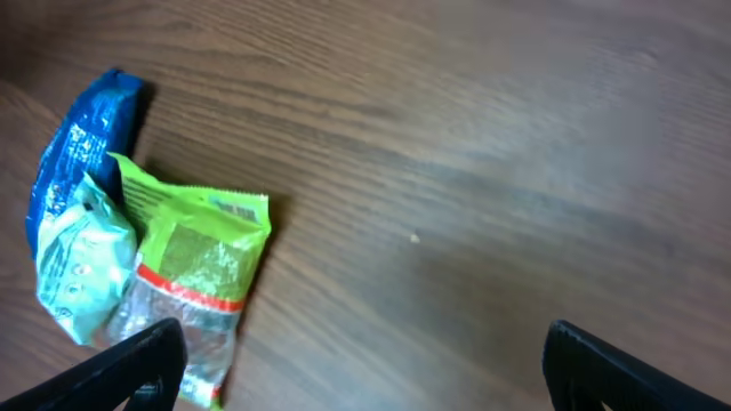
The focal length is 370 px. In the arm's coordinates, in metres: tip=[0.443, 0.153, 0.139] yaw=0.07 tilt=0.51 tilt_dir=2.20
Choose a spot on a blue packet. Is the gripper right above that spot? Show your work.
Blue packet: at (95, 130)
Spot straight below the gripper: (429, 259)
Gap right in the image ≈ -0.253 m
Gap up in the image ≈ 0.091 m
Image right, in the arm's axes = (cos(yaw), sin(yaw)) = (cos(0.07), sin(0.07)) = (0.998, 0.070)
Image up, in the arm's axes = (-sin(yaw), cos(yaw)) = (-0.070, 0.998)
Move = gap right * image right + gap up * image up = -0.253 * (0.998, 0.070) + 0.091 * (-0.070, 0.998) = (-0.259, 0.073) m
Target = tip + move = (0.443, 0.153) + (-0.259, 0.073) = (0.184, 0.226) m
Length of the move = sqrt((-0.259)^2 + 0.073^2) = 0.269 m
Lined up (within 0.02 m)? 0.269 >= 0.02, so no
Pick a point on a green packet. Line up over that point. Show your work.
Green packet: at (203, 226)
Spot straight below the gripper: (429, 259)
Gap right in the image ≈ -0.150 m
Gap up in the image ≈ 0.019 m
Image right, in the arm's axes = (cos(yaw), sin(yaw)) = (cos(0.07), sin(0.07)) = (0.998, 0.070)
Image up, in the arm's axes = (-sin(yaw), cos(yaw)) = (-0.070, 0.998)
Move = gap right * image right + gap up * image up = -0.150 * (0.998, 0.070) + 0.019 * (-0.070, 0.998) = (-0.151, 0.008) m
Target = tip + move = (0.443, 0.153) + (-0.151, 0.008) = (0.292, 0.161) m
Length of the move = sqrt((-0.151)^2 + 0.008^2) = 0.151 m
Lined up before the move (within 0.02 m)? 0.151 >= 0.02, so no
